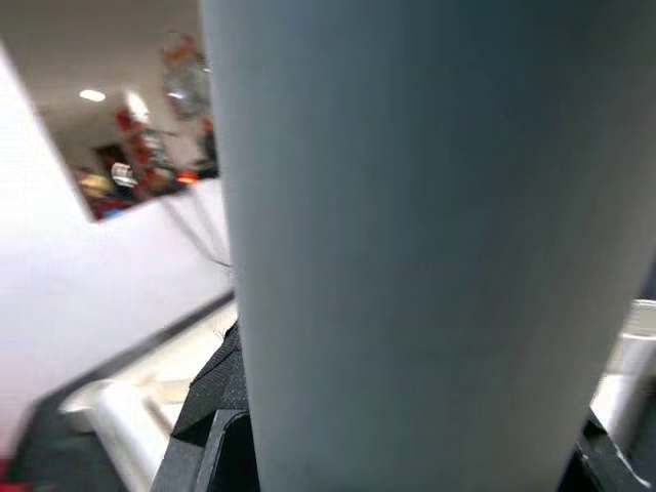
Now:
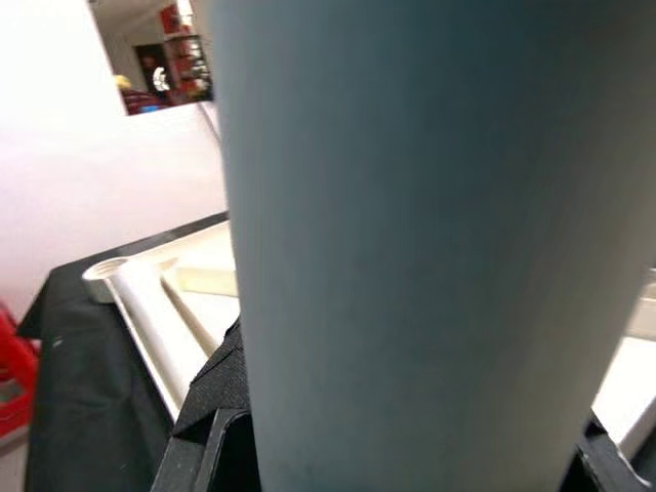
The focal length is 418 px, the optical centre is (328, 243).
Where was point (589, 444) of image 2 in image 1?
on the gripper
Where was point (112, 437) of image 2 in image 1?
out of view
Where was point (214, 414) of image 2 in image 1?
on the gripper
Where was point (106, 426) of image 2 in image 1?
out of view
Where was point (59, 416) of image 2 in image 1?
out of view
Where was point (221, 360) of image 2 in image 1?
on the gripper
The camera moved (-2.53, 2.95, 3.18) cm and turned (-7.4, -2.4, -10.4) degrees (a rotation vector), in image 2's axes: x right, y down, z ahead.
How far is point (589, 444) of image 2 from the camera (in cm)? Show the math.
In image 1: it moves with the camera, so can't triangulate
Depth ≈ 6.3 cm
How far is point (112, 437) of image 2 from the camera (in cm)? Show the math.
In image 1: out of view, so can't triangulate
Depth ≈ 27.8 cm
